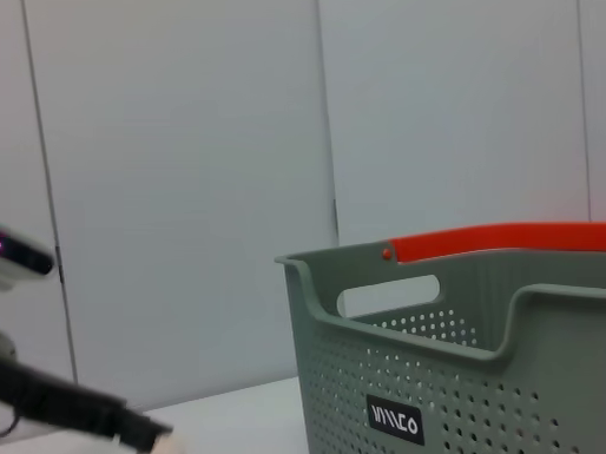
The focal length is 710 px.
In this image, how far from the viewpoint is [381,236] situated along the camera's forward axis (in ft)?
2.927

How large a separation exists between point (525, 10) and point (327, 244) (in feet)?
1.370

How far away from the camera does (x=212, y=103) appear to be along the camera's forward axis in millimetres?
910

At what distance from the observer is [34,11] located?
83.1cm

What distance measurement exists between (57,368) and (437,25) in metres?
0.588

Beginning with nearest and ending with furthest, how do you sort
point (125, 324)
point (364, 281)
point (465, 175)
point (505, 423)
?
point (505, 423) → point (364, 281) → point (465, 175) → point (125, 324)

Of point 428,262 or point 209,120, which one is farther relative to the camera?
point 209,120

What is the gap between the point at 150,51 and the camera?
2.887ft

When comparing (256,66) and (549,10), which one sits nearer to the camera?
(549,10)

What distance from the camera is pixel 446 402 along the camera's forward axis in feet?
1.282

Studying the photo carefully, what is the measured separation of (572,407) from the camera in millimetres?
318

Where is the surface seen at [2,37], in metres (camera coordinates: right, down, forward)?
(-0.342, -0.216, 0.819)

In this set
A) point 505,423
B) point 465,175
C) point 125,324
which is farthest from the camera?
point 125,324

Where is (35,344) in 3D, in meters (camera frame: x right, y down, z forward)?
(-0.318, 0.141, 0.844)

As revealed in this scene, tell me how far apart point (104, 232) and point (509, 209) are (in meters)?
0.474

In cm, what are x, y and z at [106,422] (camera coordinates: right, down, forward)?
(-14.2, 14.2, 51.2)

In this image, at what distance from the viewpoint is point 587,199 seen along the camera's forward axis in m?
0.626

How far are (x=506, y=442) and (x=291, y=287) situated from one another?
0.751 ft

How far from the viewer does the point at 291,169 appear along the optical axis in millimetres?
953

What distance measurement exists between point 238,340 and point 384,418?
50.4 centimetres

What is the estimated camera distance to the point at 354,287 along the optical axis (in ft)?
2.043

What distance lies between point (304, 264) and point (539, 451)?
0.227m

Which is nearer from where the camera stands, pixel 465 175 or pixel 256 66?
pixel 465 175
